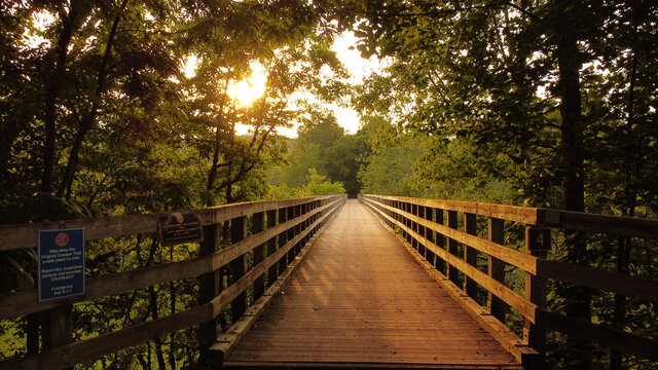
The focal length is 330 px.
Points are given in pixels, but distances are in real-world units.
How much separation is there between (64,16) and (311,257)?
5965 mm

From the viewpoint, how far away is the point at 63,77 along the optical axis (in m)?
4.34

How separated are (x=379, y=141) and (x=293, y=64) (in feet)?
27.3

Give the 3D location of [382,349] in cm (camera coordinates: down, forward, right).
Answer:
(159, 318, 52)

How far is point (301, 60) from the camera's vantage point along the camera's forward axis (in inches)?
635

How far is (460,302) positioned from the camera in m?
4.35

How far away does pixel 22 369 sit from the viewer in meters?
1.89

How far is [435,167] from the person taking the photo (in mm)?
7594

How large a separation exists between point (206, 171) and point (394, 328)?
10.4m

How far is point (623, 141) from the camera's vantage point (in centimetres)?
370

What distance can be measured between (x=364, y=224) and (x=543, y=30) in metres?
12.0

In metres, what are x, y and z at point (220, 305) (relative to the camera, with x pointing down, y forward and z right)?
(1.14, 3.11, -1.02)

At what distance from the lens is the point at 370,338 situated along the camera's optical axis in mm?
3430

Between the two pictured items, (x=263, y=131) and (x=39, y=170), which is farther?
(x=263, y=131)

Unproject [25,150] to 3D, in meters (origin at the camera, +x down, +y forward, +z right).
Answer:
(-0.55, 5.31, -4.89)

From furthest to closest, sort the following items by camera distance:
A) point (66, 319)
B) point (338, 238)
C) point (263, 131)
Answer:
point (263, 131), point (338, 238), point (66, 319)

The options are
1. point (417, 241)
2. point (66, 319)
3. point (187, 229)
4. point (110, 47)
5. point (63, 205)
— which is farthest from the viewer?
point (417, 241)

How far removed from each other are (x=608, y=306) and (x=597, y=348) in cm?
70

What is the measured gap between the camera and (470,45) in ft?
16.3

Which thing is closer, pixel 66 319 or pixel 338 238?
pixel 66 319

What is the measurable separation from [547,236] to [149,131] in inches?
238

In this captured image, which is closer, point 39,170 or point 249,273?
point 249,273

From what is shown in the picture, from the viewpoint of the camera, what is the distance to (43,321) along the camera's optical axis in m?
2.03
